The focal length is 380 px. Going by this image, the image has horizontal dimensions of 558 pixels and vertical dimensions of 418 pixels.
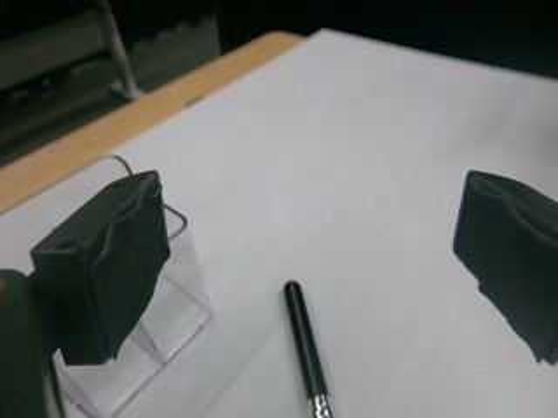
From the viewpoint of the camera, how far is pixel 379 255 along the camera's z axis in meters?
0.27

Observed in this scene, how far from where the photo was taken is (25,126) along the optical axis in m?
1.68

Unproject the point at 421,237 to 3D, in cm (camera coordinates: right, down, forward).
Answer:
(10.7, 2.2, 28.3)

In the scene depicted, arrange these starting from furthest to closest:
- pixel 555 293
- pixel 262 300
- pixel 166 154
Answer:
pixel 166 154, pixel 262 300, pixel 555 293

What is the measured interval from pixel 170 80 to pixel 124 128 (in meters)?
1.60

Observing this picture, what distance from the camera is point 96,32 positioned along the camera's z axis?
5.117ft

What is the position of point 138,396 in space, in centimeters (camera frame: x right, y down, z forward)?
(-7.7, 10.3, 20.9)

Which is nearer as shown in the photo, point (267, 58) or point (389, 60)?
point (389, 60)

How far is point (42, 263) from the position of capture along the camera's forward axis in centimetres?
6.7

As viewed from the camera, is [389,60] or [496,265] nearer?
[496,265]

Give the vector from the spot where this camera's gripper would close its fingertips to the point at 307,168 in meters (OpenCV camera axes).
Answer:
(0.020, -0.033, 0.241)

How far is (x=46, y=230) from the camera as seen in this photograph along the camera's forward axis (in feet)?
0.62

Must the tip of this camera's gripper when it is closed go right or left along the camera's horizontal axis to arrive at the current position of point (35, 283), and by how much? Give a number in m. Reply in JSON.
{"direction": "left", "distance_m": 0.051}

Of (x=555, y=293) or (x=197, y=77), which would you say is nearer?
(x=555, y=293)

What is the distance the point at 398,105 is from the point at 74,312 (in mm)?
413

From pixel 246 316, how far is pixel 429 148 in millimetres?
240

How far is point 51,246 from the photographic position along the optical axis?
68 millimetres

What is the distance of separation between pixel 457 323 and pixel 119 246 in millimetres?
220

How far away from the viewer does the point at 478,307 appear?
0.24m

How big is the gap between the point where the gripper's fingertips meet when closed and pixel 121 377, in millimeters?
149

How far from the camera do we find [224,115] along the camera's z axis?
0.42m

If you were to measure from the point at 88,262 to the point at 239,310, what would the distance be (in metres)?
0.19

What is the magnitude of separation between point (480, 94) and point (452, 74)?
5.7 cm

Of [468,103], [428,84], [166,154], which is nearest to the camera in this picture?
[166,154]

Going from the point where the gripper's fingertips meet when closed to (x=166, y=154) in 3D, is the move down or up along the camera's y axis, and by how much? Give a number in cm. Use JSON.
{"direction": "up", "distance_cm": 4.9}

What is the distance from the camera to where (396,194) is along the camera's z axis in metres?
0.32

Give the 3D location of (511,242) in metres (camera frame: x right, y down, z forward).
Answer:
(0.049, 0.007, 0.079)
